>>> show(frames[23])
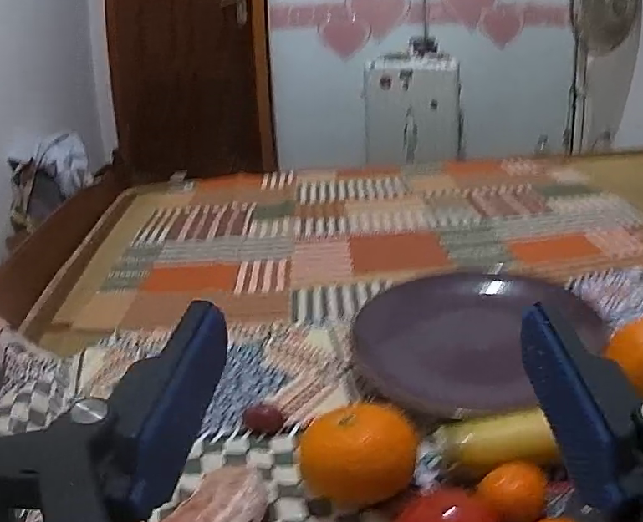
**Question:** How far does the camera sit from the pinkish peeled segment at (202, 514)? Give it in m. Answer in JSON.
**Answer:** {"answer_m": 0.239}

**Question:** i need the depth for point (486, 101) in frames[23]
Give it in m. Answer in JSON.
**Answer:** {"answer_m": 2.171}

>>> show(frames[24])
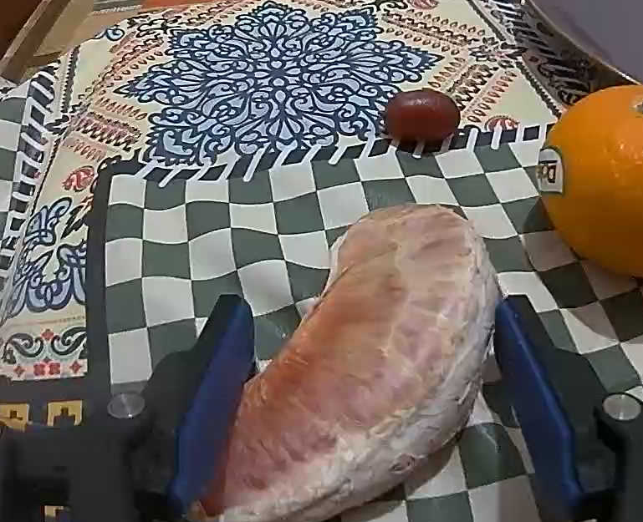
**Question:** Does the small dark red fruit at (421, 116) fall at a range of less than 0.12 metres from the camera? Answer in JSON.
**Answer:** {"answer": false}

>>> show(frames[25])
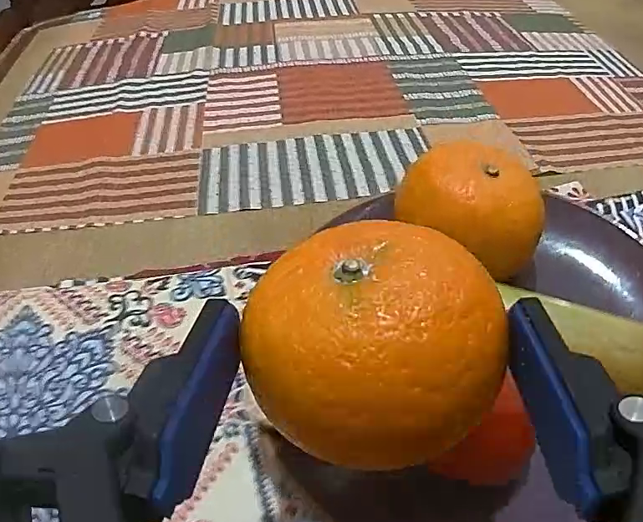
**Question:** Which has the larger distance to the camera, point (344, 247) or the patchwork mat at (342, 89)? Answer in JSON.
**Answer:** {"answer": "patchwork mat at (342, 89)"}

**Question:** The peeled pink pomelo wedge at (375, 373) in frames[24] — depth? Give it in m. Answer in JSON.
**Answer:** {"answer_m": 0.103}

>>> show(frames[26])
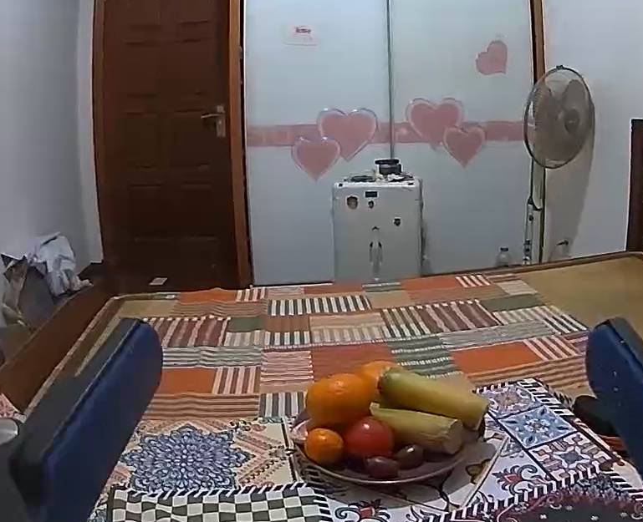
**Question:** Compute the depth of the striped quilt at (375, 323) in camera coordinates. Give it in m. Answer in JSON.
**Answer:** {"answer_m": 1.320}

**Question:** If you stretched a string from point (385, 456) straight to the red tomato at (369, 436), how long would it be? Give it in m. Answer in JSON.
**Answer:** {"answer_m": 0.025}

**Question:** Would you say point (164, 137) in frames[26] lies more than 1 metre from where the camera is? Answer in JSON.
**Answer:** {"answer": true}

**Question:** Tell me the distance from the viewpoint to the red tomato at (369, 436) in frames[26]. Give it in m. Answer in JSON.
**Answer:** {"answer_m": 0.462}

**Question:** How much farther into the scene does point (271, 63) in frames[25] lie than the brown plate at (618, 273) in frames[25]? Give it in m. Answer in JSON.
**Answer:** {"answer_m": 0.584}

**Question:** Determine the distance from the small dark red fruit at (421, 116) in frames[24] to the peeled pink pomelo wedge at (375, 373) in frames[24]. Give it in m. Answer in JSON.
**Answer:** {"answer_m": 0.104}

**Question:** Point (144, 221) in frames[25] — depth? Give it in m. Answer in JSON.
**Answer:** {"answer_m": 0.558}

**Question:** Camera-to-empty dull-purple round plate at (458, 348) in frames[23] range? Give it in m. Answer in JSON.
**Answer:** {"answer_m": 0.377}

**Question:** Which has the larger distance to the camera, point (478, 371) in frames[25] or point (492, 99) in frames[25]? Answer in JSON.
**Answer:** {"answer": "point (492, 99) in frames[25]"}

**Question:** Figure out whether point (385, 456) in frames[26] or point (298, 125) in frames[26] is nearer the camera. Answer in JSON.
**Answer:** {"answer": "point (385, 456) in frames[26]"}

